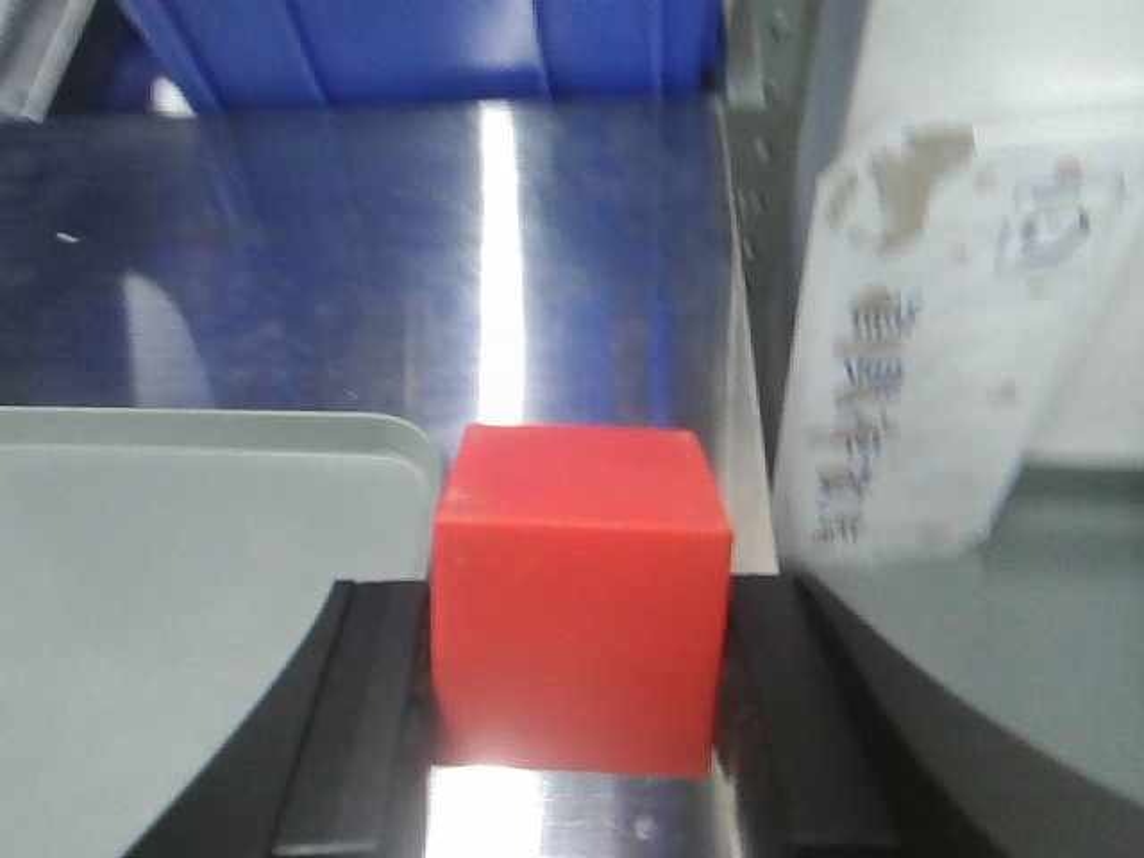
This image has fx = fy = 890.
Query: The red block at (x=581, y=540) is the destination. Which way should the blue bin at (x=233, y=52) be pushed: left or right?
Result: right
Query: The blue bin at (x=233, y=52) stays put while the red block at (x=581, y=540) is moved to it. Is that move closer to the camera or farther from the camera?
Result: farther
Query: Does the red block at (x=581, y=540) have a width smaller than 2 cm? True or false?
Result: False
Query: quick one: in the image, would the red block at (x=581, y=540) go down or up to get to the blue bin at (x=233, y=52)?
Result: up
